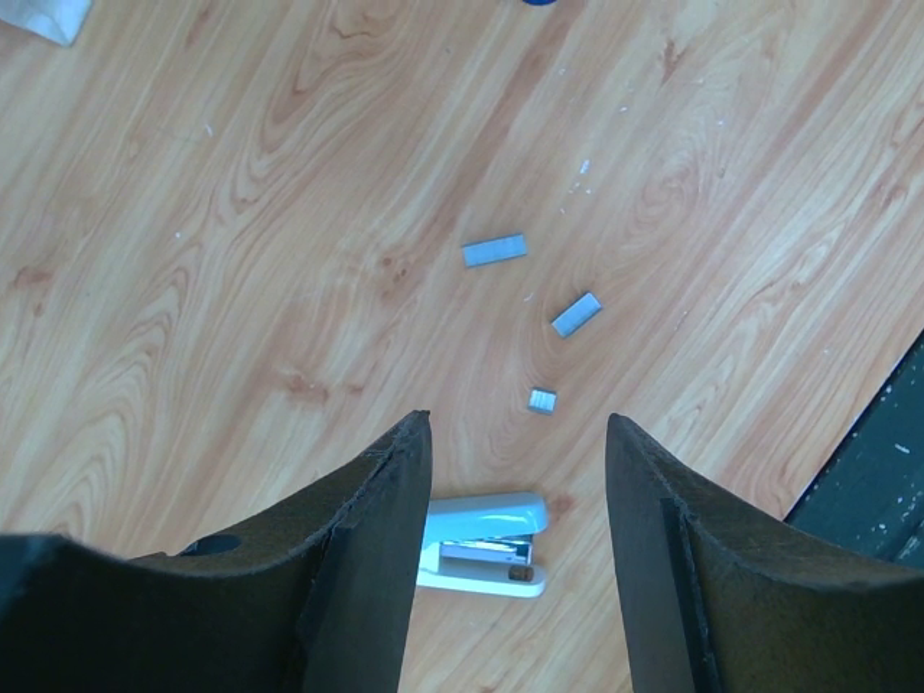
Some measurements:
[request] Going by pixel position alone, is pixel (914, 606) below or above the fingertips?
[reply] Below
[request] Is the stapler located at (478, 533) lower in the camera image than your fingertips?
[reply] Yes
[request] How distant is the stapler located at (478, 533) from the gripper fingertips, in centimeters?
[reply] Roughly 21.9 cm
